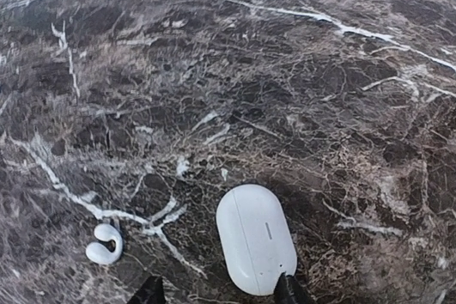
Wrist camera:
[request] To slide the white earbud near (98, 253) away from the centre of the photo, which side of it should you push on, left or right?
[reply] Right.
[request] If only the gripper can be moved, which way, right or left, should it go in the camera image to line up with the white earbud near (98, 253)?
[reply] Left.
